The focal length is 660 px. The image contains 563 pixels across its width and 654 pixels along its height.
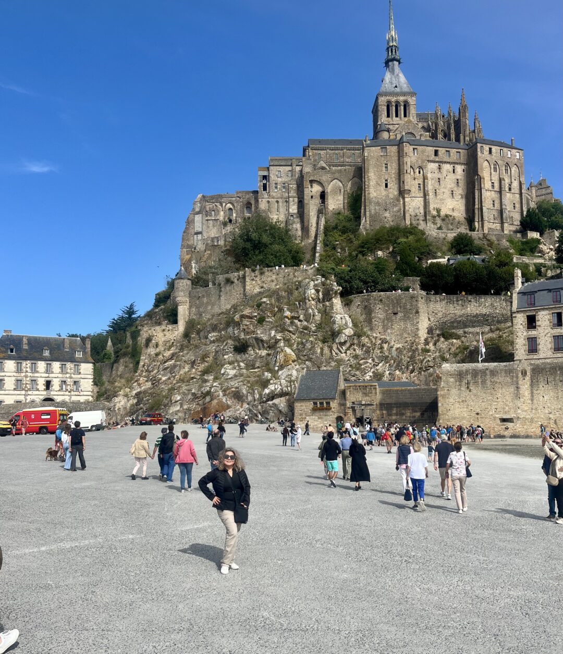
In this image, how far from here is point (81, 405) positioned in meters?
51.0

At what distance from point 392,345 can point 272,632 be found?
44.9m

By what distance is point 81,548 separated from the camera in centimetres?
871

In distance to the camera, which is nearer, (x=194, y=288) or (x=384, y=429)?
(x=384, y=429)

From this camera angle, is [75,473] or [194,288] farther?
[194,288]

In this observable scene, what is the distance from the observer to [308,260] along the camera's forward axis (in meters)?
67.3

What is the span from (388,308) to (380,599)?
148 ft

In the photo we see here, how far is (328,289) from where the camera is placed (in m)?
52.9

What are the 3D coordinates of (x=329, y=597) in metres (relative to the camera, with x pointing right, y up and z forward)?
(0.50, -2.83, 6.86)

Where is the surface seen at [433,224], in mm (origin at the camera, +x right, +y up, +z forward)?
(16246, 10942, 69938)

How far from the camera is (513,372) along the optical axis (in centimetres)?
3506

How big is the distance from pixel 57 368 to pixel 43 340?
2852 millimetres

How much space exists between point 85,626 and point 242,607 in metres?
1.50

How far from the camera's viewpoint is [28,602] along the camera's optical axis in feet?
21.7

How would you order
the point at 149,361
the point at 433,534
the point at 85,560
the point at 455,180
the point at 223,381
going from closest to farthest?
1. the point at 85,560
2. the point at 433,534
3. the point at 223,381
4. the point at 149,361
5. the point at 455,180

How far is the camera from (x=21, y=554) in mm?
8406

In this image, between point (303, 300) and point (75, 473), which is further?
point (303, 300)

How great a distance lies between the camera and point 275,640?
577cm

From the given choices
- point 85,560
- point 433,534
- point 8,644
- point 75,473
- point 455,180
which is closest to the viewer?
point 8,644

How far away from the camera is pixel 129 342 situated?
205ft

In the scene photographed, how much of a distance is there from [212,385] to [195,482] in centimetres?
3215

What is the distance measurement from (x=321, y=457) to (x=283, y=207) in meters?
66.0

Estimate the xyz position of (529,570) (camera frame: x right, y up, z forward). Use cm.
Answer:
(305, -299, 805)
